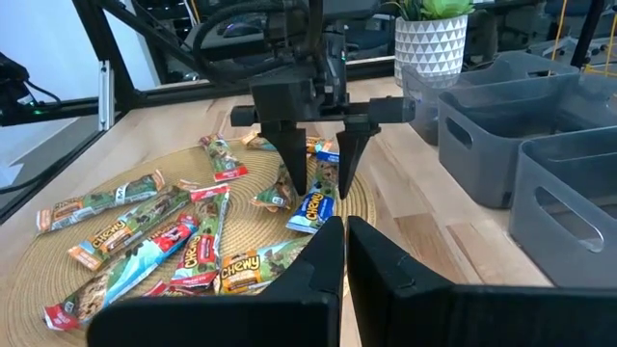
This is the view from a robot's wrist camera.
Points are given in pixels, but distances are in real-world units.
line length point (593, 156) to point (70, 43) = 109.4 in.
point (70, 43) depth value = 82.8 in.
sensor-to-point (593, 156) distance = 9.9 in.
